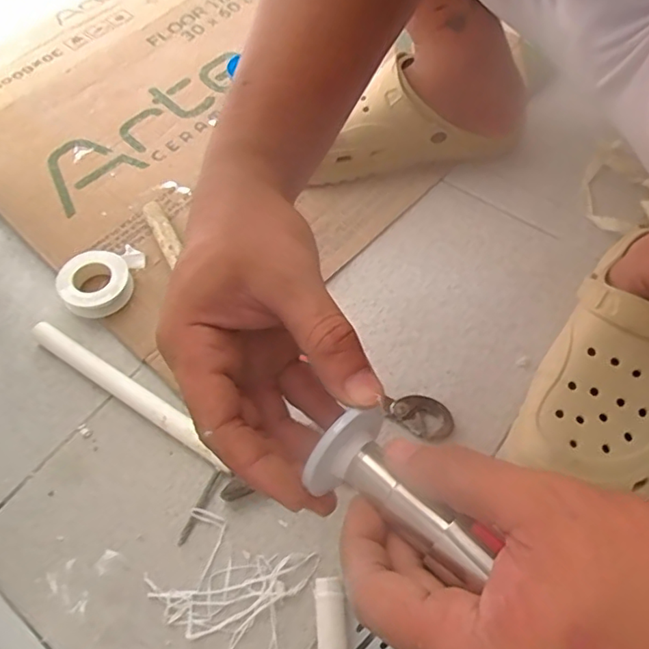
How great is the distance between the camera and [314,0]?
0.271m

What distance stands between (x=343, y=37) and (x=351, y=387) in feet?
0.598

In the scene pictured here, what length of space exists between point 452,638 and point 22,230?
22.26 inches

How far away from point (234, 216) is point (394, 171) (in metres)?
0.398

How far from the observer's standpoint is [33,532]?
0.432 metres

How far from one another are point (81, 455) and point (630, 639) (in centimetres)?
43.3

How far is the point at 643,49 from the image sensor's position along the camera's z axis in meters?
0.347

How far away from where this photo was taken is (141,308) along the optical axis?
0.526 meters

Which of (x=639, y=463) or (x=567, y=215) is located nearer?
(x=639, y=463)

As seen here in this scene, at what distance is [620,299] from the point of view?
0.408 metres

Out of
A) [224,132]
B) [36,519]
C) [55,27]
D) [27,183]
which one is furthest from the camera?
[55,27]

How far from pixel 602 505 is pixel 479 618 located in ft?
0.167

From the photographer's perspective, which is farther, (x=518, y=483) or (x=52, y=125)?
(x=52, y=125)

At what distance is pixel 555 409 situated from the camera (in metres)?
0.412

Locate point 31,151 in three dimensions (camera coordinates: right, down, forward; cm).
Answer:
(-33.3, -19.7, 61.8)

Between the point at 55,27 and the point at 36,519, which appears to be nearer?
the point at 36,519

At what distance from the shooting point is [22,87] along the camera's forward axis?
666 millimetres

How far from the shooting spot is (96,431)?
472mm

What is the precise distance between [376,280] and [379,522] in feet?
1.166

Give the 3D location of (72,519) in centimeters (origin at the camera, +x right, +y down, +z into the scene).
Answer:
(-20.4, 15.8, 43.4)

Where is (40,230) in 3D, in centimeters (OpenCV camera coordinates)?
(-29.6, -9.8, 56.4)

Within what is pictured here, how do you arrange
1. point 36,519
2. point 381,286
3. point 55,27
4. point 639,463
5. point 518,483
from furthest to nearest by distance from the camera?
point 55,27 → point 381,286 → point 36,519 → point 639,463 → point 518,483

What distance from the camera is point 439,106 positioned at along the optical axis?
1.747 ft
